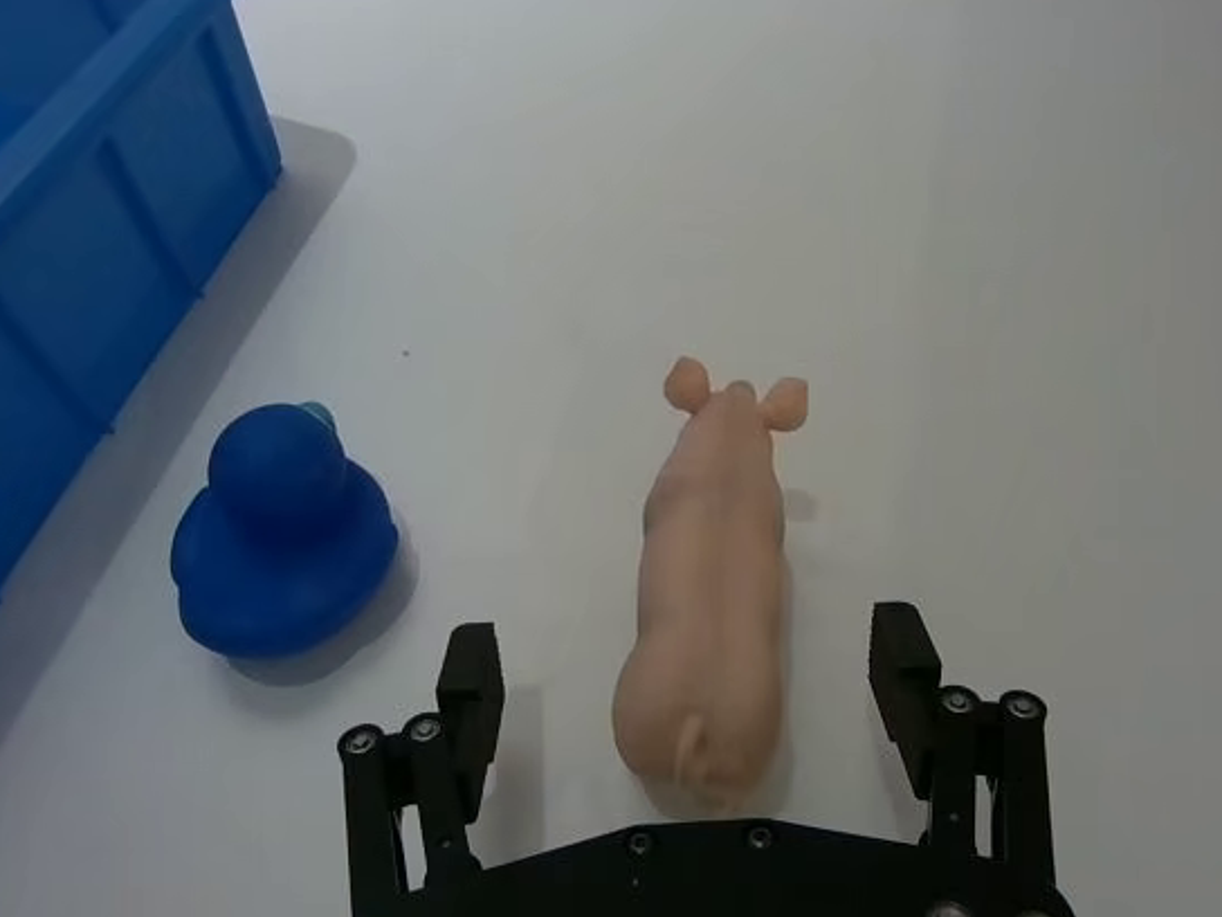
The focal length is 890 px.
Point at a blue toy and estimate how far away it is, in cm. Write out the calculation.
Location: (286, 545)
Endpoints: (233, 657), (334, 434)
Size in the image = sqrt((334 - 233)**2 + (657 - 434)**2) = 245 px
Actual size ~ 5.0 cm
Depth = focal length * actual size / size in the image = 890 * 5.0 / 245 = 18.2 cm
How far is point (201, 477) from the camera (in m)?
0.222
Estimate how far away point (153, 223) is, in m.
0.224
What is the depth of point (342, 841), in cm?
17.8
